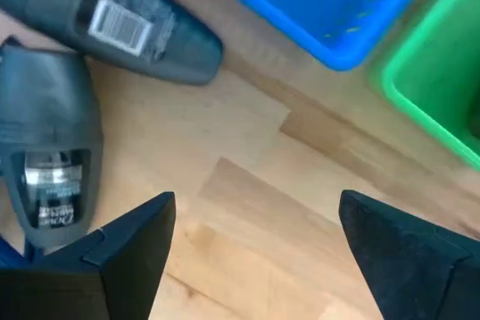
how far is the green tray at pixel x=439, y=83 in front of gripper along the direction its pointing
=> 6.5 cm in the pointing direction.
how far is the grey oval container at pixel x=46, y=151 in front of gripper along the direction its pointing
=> 3.0 cm in the pointing direction.
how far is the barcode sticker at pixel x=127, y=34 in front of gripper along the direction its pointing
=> 4.5 cm in the pointing direction.
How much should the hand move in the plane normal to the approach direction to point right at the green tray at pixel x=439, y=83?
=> The alignment correction needed for the green tray at pixel x=439, y=83 in the gripper's frame is 9.9 cm right and 3.9 cm up.
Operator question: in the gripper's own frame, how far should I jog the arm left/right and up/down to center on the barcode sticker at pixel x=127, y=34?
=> In the end effector's frame, pointing the fingers straight at the barcode sticker at pixel x=127, y=34 calls for a shift of 6.0 cm left and 6.2 cm up.
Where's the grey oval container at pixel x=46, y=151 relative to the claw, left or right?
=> I'd say left.
